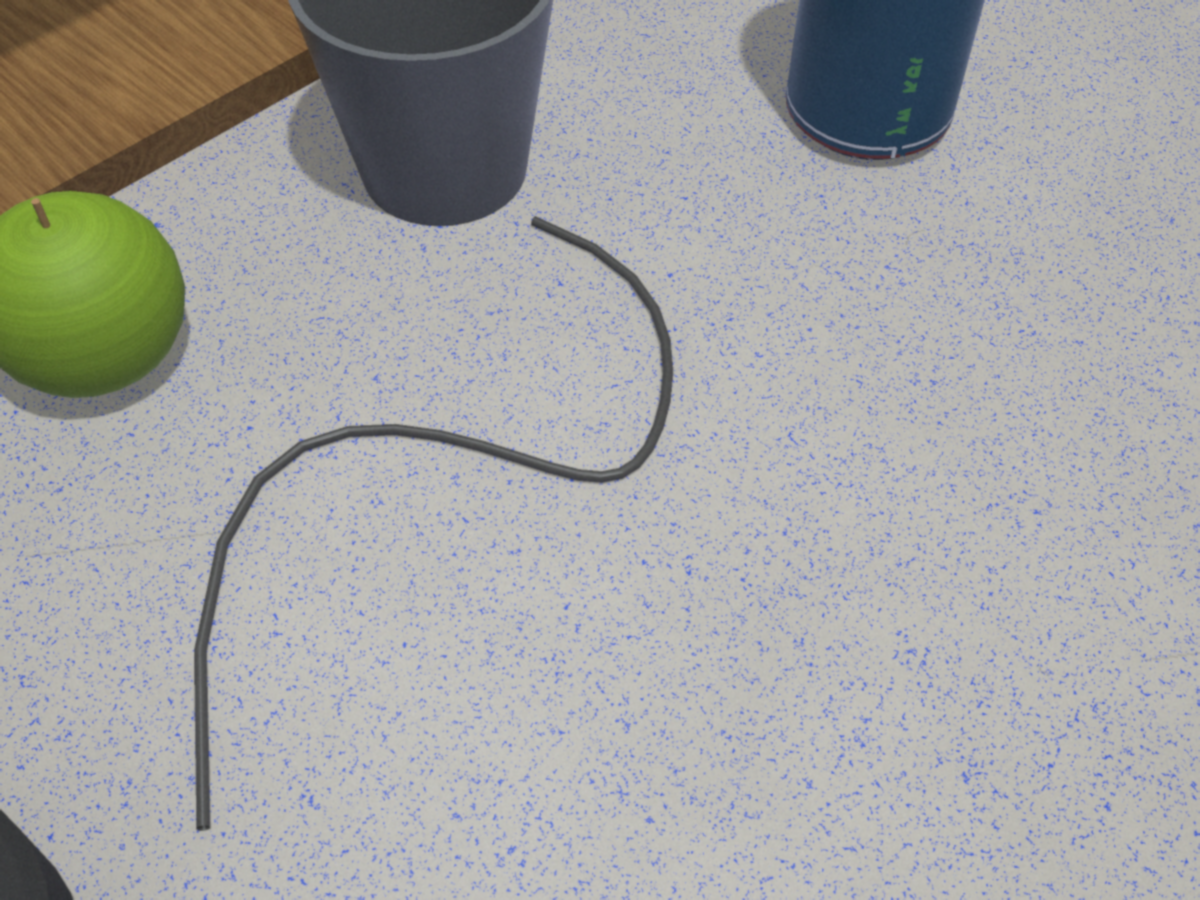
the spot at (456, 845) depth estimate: 36.4 cm
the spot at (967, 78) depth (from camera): 55.4 cm
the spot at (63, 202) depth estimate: 42.3 cm
